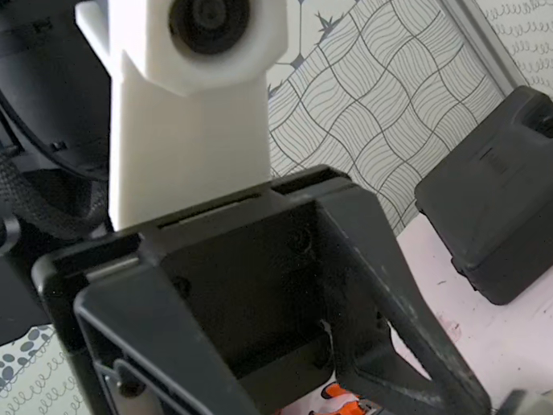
Depth of pixel <433, 339> from the viewer (inches)? A rough figure will do. Say it as you would aloud.
=> Five inches
How far away does pixel <339, 220> sit from the point where this was shot (inches)? A rough figure will do. Say it as you would aloud.
=> Six inches
Straight-line distance, pixel <339, 220> to pixel <356, 10> (inches)? A rough figure will do. Say it as you would aloud.
=> Twenty-six inches
For pixel <96, 1> and pixel <356, 10>, whose distance to the camera is larger?
=> Pixel <356, 10>
From where the camera is, is pixel <234, 244> the more distant one compared to pixel <464, 246>?
=> No
Does pixel <211, 290> sit beyond the 4 inches mark from the camera?
=> Yes
